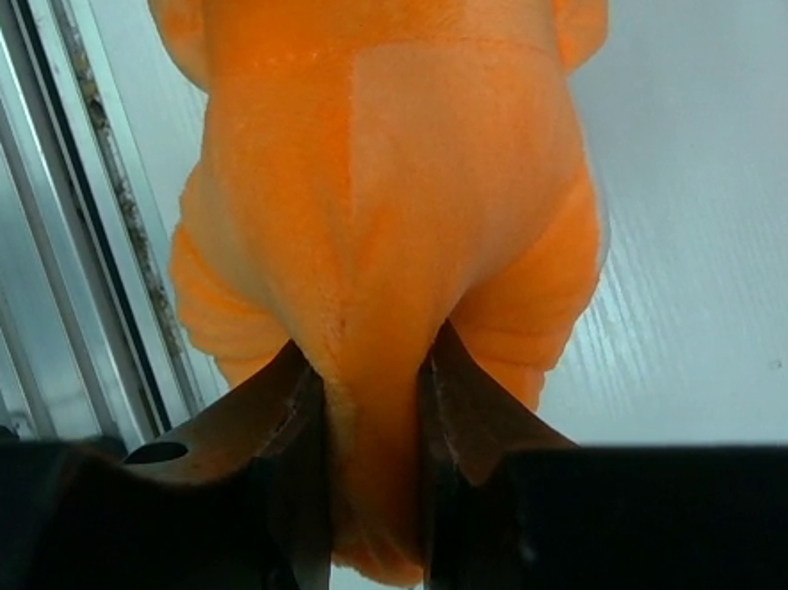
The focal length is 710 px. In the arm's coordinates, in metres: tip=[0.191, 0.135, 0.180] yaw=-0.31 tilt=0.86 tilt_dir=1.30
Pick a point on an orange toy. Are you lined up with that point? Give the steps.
Orange toy: pixel (379, 25)
Where the gripper would land if lowered straight down: (381, 318)
Error right in the image ≈ 0.004 m
Error up in the image ≈ 0.054 m
Image right, in the arm's axes = (cos(yaw), sin(yaw)) = (cos(-0.31), sin(-0.31)) = (0.952, -0.305)
Image up, in the arm's axes = (-sin(yaw), cos(yaw)) = (0.305, 0.952)
Move = error right × image right + error up × image up = 0.004 × (0.952, -0.305) + 0.054 × (0.305, 0.952) = (0.020, 0.050) m
New position = tip + move = (0.191, 0.135) + (0.020, 0.050) = (0.211, 0.185) m
Distance to move = √(0.020² + 0.050²) = 0.054 m
Lined up (within 0.02 m)? 0.054 ≥ 0.02, so no
